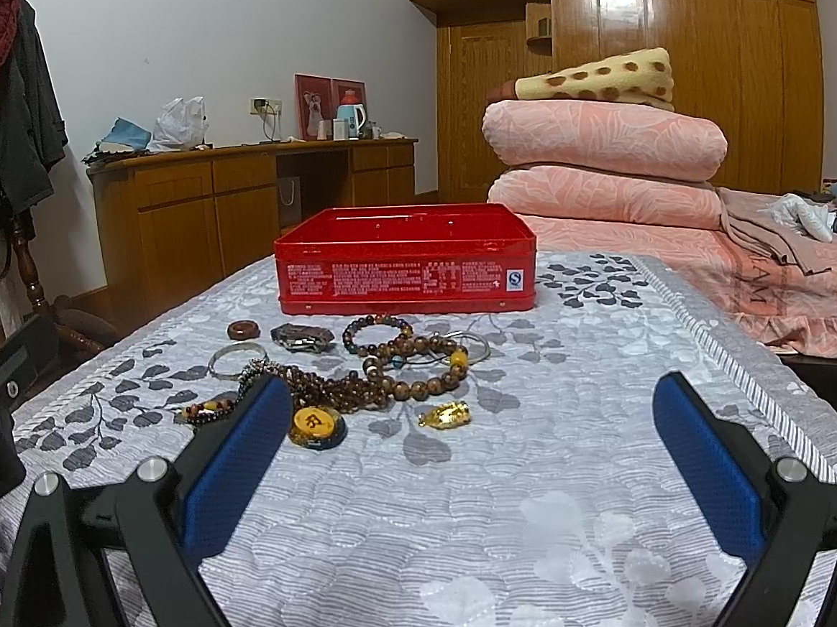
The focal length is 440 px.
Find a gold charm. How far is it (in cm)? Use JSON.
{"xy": [453, 414], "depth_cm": 24.1}
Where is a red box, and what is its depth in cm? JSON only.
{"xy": [397, 258], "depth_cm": 38.4}
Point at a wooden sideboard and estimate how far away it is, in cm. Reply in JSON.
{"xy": [185, 220], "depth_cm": 145.4}
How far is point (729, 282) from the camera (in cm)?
80.7
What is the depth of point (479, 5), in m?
3.719
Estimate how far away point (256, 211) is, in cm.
180.3
